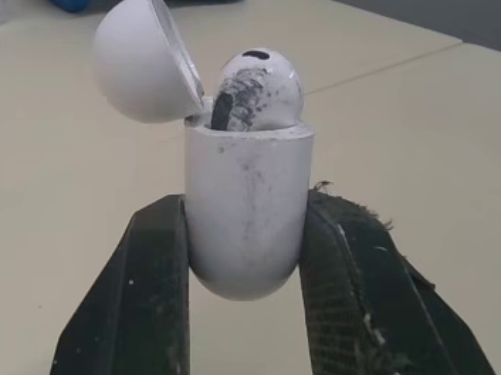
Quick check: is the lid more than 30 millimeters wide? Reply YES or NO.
NO
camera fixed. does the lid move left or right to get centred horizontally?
right
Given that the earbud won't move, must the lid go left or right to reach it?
right
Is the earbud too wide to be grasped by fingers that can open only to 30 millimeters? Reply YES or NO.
NO
